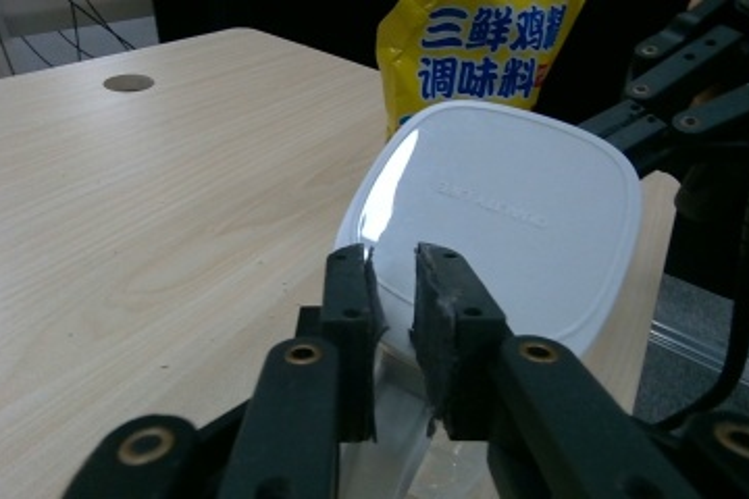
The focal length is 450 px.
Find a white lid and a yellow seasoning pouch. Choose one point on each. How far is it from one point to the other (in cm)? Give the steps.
White lid: at (494, 181), depth ~ 14.0 cm
Yellow seasoning pouch: at (465, 48), depth ~ 23.2 cm
Gap in the image plane ~ 8.4 cm
Depth gap = 23.2 - 14.0 = 9.2 cm
Straight-line distance = sqrt(gap in the image plane**2 + depth gap**2) = sqrt(8.4**2 + 9.2**2) = 12.5 cm
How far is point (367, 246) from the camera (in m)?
0.125
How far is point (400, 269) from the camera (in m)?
0.119
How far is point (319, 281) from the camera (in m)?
0.282
